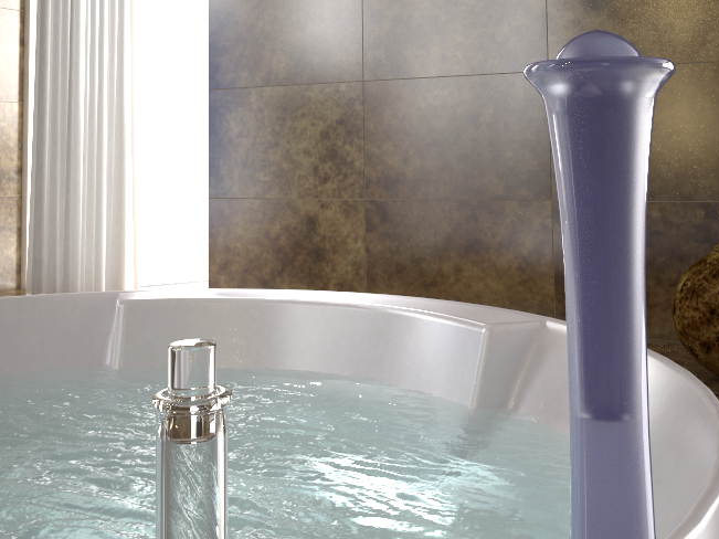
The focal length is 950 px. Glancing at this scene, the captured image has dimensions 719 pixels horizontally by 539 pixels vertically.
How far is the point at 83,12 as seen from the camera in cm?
335

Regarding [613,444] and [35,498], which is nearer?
[613,444]

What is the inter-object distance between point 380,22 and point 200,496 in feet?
8.45

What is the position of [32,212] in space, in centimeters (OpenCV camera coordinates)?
(-116, -21, 350)

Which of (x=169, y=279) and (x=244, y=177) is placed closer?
(x=244, y=177)

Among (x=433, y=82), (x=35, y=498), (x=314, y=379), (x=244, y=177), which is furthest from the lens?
(x=244, y=177)

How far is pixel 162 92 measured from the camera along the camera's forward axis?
3.98 meters

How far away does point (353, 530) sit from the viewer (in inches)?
44.7

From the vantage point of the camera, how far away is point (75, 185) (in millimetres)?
3397

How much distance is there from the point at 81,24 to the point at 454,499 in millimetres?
2645

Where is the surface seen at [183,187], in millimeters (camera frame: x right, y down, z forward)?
(-734, -350, 4067)

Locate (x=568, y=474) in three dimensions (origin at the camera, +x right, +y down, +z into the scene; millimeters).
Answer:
(270, 258, 1287)

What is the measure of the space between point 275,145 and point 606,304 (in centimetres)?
276

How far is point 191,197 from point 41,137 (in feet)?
2.57

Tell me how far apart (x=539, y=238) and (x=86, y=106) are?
1693 millimetres

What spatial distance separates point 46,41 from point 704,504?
3148 mm

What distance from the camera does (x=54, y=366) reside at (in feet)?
6.68

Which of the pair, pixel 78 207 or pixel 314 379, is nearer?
pixel 314 379

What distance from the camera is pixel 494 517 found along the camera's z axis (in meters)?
1.15

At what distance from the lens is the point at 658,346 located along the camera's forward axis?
71.7 inches

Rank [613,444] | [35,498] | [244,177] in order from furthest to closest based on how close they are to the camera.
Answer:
[244,177] → [35,498] → [613,444]

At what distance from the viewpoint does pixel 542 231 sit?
2626 millimetres

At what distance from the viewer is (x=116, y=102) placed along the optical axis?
327 cm
